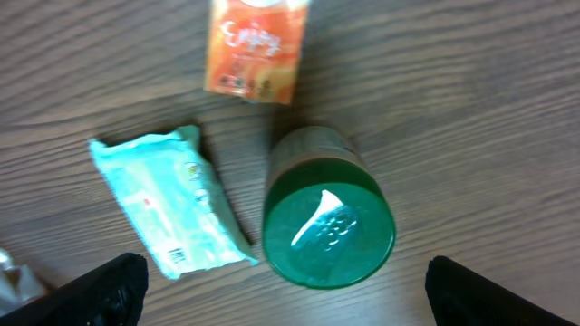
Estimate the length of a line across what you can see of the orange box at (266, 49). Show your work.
Physical span ≈ 5.1 cm
Endpoints: (207, 44), (300, 52)
Span in the image = √((300 − 207)² + (52 − 44)²) = 93 px
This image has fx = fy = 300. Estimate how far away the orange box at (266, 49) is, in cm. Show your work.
Distance from the camera = focal length × physical span / span in the image = 300 × 5.1 / 93 = 16.5 cm
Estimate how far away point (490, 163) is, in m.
0.218
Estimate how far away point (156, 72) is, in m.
0.189
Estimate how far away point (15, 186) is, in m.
0.223
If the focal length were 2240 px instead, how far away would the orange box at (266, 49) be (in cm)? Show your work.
Distance from the camera = focal length × physical span / span in the image = 2240 × 5.1 / 93 = 122.8 cm
